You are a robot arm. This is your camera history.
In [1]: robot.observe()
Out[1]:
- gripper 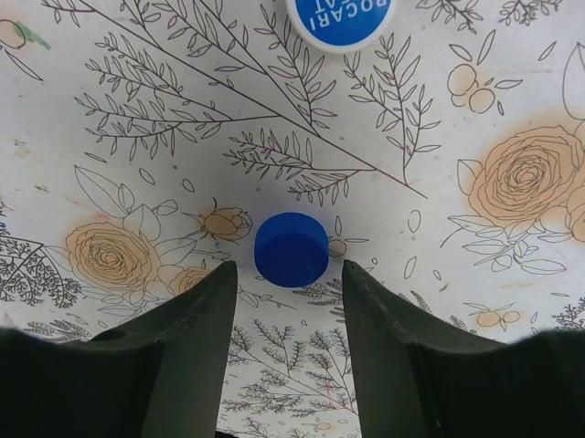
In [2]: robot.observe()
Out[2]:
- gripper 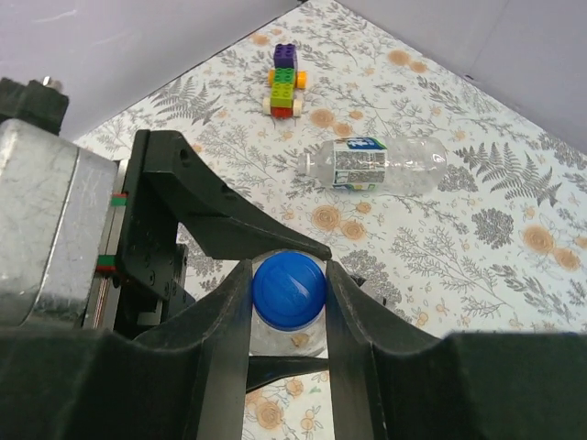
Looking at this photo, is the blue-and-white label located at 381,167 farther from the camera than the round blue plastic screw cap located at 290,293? yes
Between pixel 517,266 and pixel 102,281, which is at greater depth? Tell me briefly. Probably pixel 517,266.
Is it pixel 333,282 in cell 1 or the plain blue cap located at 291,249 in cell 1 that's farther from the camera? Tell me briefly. I'd go with pixel 333,282 in cell 1.
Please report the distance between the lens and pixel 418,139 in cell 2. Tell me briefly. The depth is 48.2 cm.
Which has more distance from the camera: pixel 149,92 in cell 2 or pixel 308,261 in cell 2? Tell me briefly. Probably pixel 149,92 in cell 2.
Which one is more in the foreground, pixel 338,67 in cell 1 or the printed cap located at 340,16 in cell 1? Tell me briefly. The printed cap located at 340,16 in cell 1.
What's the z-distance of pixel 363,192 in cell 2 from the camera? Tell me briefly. Pixel 363,192 in cell 2 sits about 52.1 cm away.
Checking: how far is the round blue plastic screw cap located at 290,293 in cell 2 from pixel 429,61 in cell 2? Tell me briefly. I get 64.8 cm.
